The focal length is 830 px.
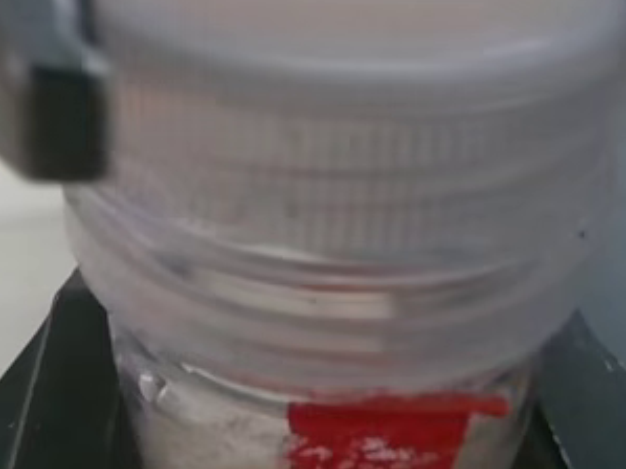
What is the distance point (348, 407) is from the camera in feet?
0.178

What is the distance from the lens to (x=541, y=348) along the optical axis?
0.067 meters

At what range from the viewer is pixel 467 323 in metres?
0.055

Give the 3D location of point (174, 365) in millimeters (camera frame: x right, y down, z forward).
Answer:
(-10, 9, 57)

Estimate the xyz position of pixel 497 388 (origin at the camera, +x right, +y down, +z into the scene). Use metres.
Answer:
(0.012, 0.010, 0.059)

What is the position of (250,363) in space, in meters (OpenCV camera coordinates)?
(-0.004, 0.008, 0.054)

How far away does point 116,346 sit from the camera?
0.206 feet

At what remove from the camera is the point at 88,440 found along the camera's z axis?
5.8 centimetres

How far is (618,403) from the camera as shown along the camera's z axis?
0.065 meters

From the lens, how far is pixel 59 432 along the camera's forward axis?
0.059 meters

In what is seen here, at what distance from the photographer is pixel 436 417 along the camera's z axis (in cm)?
5.6

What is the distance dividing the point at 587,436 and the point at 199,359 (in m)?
0.028

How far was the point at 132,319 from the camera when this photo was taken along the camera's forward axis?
0.057 metres

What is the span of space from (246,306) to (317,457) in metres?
0.011
